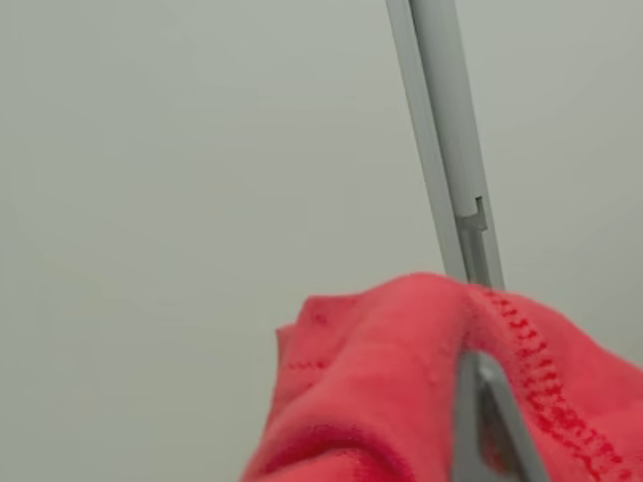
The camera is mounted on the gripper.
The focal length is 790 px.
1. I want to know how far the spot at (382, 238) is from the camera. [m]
Approx. 0.689 meters.
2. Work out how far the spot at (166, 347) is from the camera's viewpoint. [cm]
Approx. 59.0 centimeters.
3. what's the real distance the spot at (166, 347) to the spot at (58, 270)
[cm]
Approx. 9.2 centimeters.
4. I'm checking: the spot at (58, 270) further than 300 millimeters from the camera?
Yes.
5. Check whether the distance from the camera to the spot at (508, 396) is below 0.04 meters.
No.
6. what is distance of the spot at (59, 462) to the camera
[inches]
Approx. 21.8 inches.
